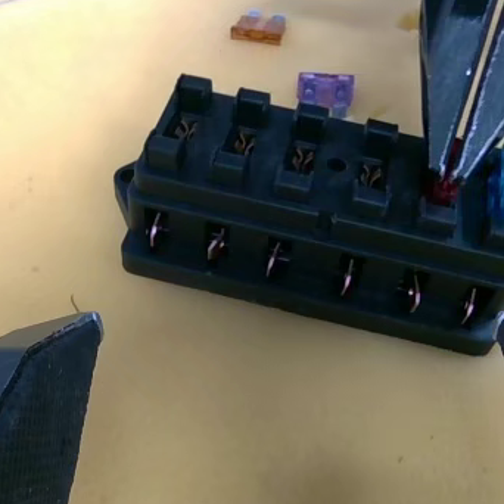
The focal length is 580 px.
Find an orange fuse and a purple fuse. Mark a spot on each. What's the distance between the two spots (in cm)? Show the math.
Orange fuse: at (257, 30), depth ≈ 21.0 cm
Purple fuse: at (327, 86), depth ≈ 19.2 cm
Gap across the image ≈ 3.5 cm
Depth gap = 21.0 - 19.2 = 1.8 cm
Straight-line distance = √(gap across the image² + depth gap²) = √(3.5² + 1.8²) = 3.9 cm
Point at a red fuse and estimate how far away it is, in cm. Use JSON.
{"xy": [445, 186], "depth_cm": 12.8}
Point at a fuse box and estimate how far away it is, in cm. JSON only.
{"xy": [327, 221], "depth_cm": 13.4}
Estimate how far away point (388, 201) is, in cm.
13.0
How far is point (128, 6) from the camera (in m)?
0.22
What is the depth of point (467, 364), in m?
0.14
